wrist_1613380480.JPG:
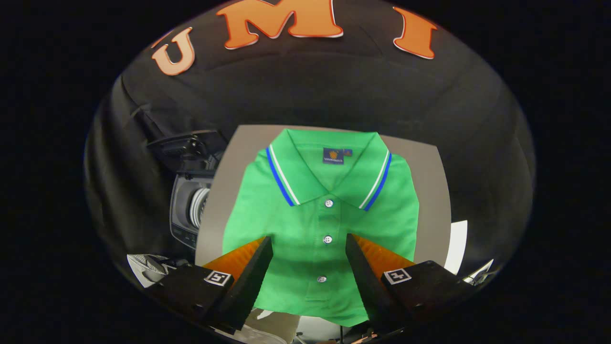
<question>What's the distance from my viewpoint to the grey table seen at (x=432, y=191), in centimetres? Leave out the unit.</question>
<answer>19.0</answer>
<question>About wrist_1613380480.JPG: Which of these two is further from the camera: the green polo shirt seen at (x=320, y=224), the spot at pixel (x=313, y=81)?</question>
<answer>spot at pixel (x=313, y=81)</answer>
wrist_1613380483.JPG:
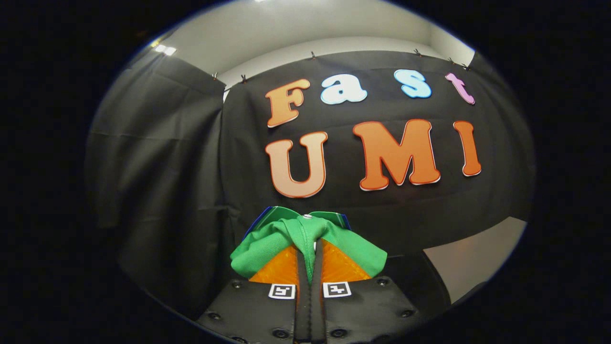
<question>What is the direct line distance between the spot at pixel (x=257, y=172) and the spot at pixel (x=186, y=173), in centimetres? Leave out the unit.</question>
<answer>39.9</answer>
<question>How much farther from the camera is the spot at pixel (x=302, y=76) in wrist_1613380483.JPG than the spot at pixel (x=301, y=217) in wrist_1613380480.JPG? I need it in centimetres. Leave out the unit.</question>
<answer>63.6</answer>
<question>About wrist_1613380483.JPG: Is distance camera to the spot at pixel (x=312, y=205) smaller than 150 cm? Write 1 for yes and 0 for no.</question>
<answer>1</answer>
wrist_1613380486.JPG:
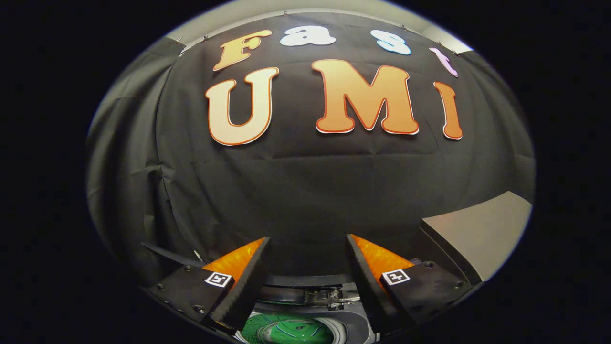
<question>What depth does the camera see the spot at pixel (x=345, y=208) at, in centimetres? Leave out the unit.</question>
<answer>51.2</answer>
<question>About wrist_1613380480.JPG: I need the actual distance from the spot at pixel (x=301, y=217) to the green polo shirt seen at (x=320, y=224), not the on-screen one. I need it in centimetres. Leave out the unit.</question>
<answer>2.2</answer>
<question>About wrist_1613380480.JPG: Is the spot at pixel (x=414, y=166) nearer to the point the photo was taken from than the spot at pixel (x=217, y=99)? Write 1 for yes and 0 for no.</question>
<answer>1</answer>
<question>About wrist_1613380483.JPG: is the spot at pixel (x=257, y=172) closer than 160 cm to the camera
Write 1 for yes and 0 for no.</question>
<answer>1</answer>
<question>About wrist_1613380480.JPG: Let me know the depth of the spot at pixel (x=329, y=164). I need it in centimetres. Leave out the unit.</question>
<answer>19.9</answer>
